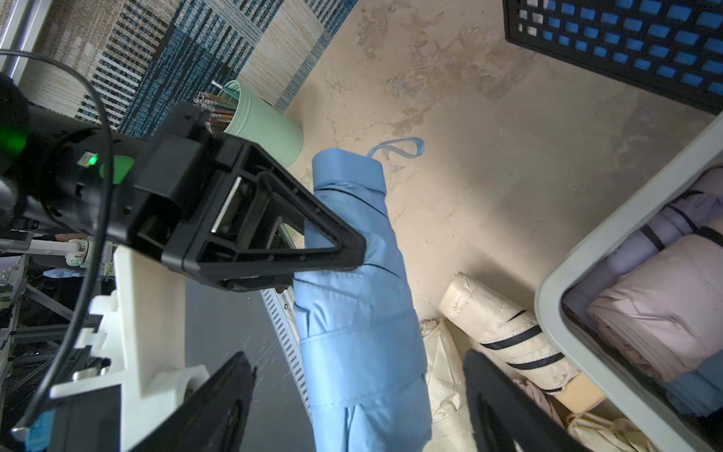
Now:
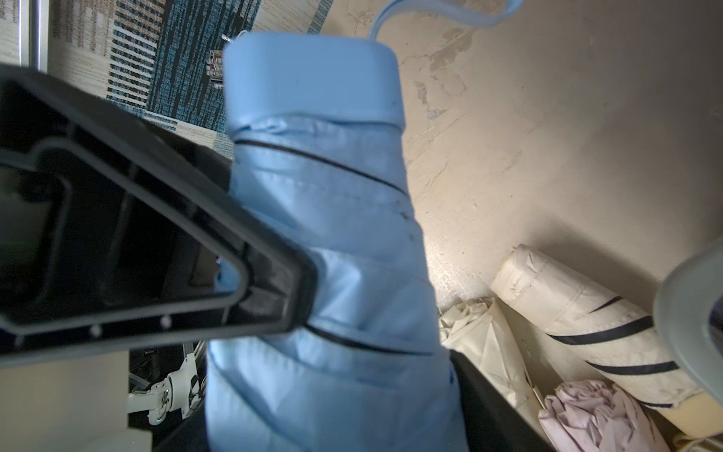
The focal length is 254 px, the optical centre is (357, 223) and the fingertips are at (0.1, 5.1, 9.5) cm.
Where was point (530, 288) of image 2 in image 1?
[467, 305]
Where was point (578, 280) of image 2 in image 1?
[499, 297]
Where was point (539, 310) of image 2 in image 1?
[474, 324]
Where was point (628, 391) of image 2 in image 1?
[535, 382]
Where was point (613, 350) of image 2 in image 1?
[523, 349]
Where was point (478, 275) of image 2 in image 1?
[429, 300]
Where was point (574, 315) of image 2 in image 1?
[497, 324]
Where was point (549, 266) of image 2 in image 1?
[479, 288]
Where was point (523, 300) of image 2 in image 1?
[463, 315]
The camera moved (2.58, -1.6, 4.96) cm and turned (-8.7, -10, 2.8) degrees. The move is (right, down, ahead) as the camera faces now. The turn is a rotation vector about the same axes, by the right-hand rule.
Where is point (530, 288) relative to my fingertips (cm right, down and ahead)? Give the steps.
Match in image 1: (467, 305)
Lens distortion: small, but non-square pixels can throw off triangulation
Depth ~ 21.7 cm
Right of the camera ~ 14.8 cm
Down from the camera ~ 5.2 cm
Offset = (right, down, depth) - fingertips = (14.8, 5.2, 21.7) - (0.1, 5.1, 9.5) = (14.7, 0.1, 12.2) cm
Is that point where the fingertips would close? no
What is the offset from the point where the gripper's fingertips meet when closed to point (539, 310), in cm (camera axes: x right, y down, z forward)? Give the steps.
Match in image 1: (474, 324)
Lens distortion: small, but non-square pixels can throw off triangulation
Depth ~ 21.7 cm
Right of the camera ~ 15.6 cm
Down from the camera ~ 6.9 cm
Offset = (right, down, depth) - fingertips = (15.6, 6.9, 21.7) - (0.1, 5.1, 9.5) = (15.5, 1.8, 12.2) cm
Is that point where the fingertips would close? no
